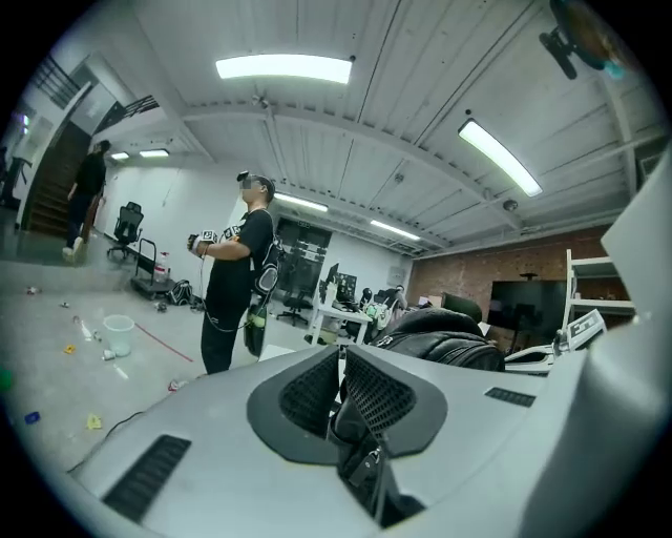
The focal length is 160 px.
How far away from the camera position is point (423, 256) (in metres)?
4.493

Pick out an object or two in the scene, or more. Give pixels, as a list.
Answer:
- bag (445, 343)

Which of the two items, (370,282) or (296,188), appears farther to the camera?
(370,282)

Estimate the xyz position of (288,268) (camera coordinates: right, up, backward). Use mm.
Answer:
(-1449, -32, -4299)

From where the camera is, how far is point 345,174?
256.7 centimetres

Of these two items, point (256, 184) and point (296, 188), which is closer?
point (256, 184)

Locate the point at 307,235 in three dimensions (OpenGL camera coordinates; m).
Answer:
(-0.949, 0.900, -4.443)

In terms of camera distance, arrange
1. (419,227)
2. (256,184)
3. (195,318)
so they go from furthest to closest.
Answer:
(419,227), (195,318), (256,184)

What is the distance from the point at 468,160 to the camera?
1409mm

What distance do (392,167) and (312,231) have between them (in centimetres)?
290.8

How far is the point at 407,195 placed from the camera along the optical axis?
262.1cm

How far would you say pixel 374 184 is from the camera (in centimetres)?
261.2

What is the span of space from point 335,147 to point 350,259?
9.623ft

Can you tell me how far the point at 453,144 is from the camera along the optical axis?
131.5 centimetres

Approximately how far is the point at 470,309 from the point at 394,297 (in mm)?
1450

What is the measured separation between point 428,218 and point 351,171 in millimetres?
1924

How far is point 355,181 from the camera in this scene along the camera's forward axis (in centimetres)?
267.0

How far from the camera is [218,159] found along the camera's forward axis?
7.861 feet
